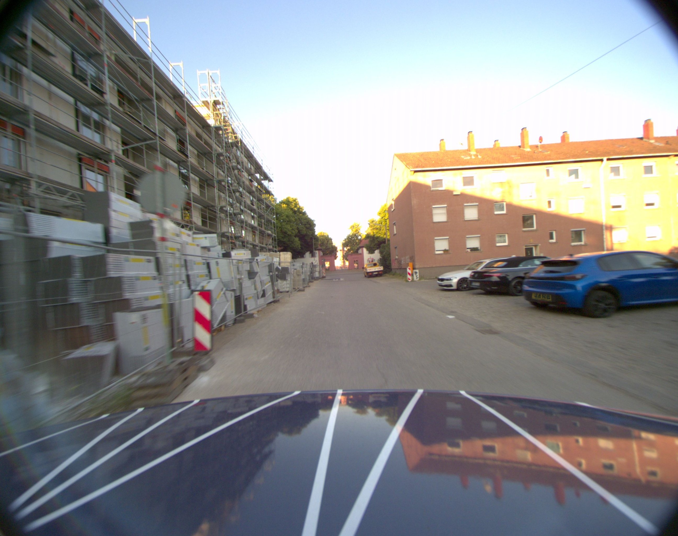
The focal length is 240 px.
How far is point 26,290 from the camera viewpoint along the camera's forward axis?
400 cm

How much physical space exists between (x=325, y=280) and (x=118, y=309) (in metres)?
26.2

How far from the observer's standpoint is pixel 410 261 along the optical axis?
21.8 meters

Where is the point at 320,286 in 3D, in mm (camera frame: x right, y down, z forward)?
(-1755, 1396, 20949)

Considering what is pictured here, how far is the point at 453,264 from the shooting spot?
67.4 ft

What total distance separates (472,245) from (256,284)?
61.6 ft

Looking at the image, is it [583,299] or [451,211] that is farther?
[451,211]

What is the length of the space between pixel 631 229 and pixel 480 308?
2450cm

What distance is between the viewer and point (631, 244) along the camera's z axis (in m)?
20.6

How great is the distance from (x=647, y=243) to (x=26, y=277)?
118 feet

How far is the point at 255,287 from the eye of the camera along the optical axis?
922cm

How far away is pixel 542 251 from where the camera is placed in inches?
808

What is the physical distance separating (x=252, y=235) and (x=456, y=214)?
21.8 metres

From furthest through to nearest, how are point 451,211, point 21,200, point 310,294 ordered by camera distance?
point 451,211 → point 310,294 → point 21,200

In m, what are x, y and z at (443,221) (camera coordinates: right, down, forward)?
(8.89, -4.21, 20.59)

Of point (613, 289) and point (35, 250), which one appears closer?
point (35, 250)

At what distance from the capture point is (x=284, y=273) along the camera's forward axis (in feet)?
49.9

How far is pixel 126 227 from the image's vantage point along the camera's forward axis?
18.9ft

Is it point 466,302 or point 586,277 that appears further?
point 466,302

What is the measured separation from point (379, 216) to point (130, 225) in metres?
54.4

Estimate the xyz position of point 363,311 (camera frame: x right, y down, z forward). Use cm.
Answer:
(88, 151, 887)

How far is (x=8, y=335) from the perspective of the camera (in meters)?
3.94

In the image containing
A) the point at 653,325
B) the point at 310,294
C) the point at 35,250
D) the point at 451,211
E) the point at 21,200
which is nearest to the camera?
the point at 35,250
